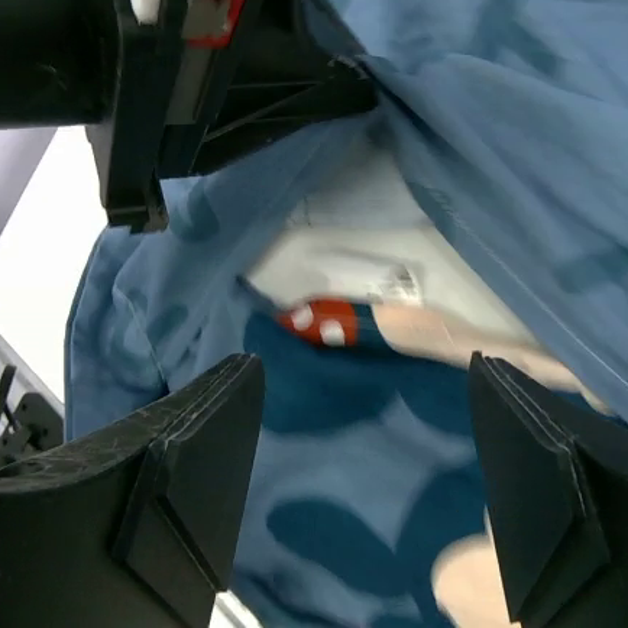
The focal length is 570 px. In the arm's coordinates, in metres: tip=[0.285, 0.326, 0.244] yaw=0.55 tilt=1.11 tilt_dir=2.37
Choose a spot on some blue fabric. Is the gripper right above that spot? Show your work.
Blue fabric: at (605, 122)
Going straight down, the gripper lands at: (418, 359)
Gap right in the picture ≈ 0.064 m
Gap up in the picture ≈ 0.071 m
Picture right, in the arm's axes = (cos(yaw), sin(yaw)) = (cos(0.55), sin(0.55)) = (0.853, 0.523)
Picture up, in the arm's axes = (-sin(yaw), cos(yaw)) = (-0.523, 0.853)
Move = gap right * picture right + gap up * picture up = 0.064 * (0.853, 0.523) + 0.071 * (-0.523, 0.853) = (0.017, 0.094) m
New position = tip + move = (0.285, 0.326) + (0.017, 0.094) = (0.302, 0.420) m
Distance to move = sqrt(0.017^2 + 0.094^2) = 0.096 m
Lined up (within 0.02 m)? 0.096 >= 0.02, so no
